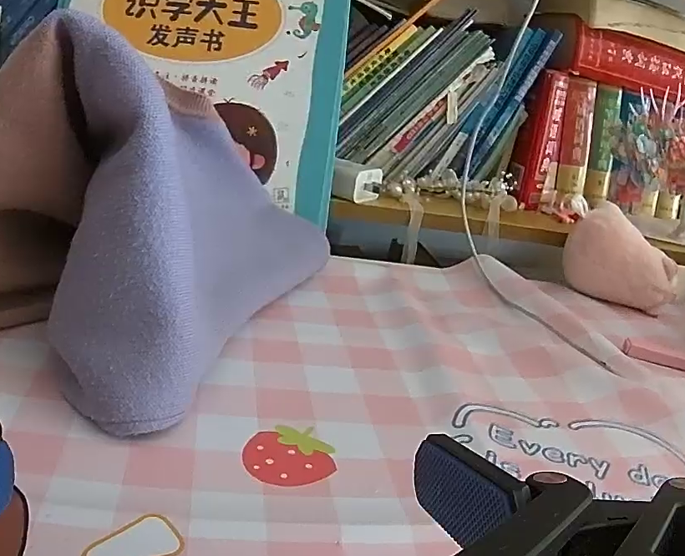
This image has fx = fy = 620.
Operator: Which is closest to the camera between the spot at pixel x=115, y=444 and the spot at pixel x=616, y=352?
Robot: The spot at pixel x=115, y=444
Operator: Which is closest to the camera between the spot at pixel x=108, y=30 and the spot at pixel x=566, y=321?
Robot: The spot at pixel x=108, y=30
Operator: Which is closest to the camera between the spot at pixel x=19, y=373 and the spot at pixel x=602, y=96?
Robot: The spot at pixel x=19, y=373
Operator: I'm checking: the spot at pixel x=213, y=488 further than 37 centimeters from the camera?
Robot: No
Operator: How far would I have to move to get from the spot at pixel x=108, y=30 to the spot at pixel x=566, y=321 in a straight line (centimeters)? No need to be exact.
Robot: 34 centimeters
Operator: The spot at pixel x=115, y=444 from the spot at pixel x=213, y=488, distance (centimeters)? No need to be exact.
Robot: 5 centimeters
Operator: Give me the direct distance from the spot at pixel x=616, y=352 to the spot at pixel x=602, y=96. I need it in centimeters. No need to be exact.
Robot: 36 centimeters
